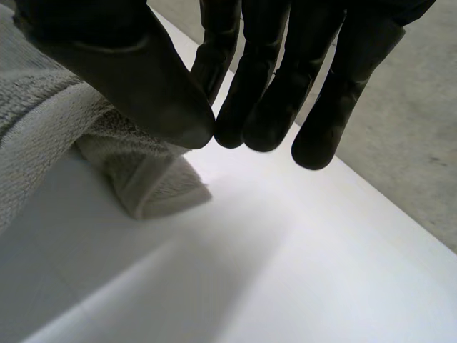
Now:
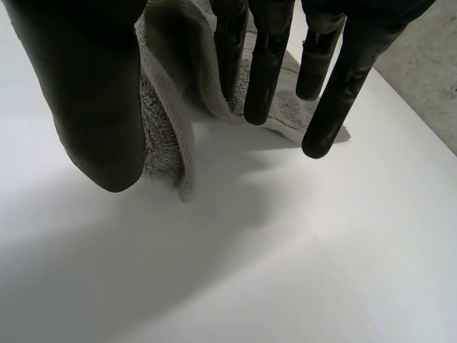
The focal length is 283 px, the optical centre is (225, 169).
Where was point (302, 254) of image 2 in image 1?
out of view
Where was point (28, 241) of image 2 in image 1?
out of view
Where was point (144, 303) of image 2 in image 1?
out of view
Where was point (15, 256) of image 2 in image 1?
out of view
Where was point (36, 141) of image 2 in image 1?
out of view
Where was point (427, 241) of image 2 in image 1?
[316, 302]
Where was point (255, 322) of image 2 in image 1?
out of view
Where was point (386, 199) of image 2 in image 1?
[262, 265]
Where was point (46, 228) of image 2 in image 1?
out of view
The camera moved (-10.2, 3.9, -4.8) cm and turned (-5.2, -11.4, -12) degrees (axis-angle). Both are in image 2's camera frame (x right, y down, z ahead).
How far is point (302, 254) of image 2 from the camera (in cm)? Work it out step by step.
Match in image 1: out of view, so can't triangulate
Estimated depth: about 18.8 cm
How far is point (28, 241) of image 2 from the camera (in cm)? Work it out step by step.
Match in image 1: out of view, so can't triangulate
Estimated depth: about 12.7 cm
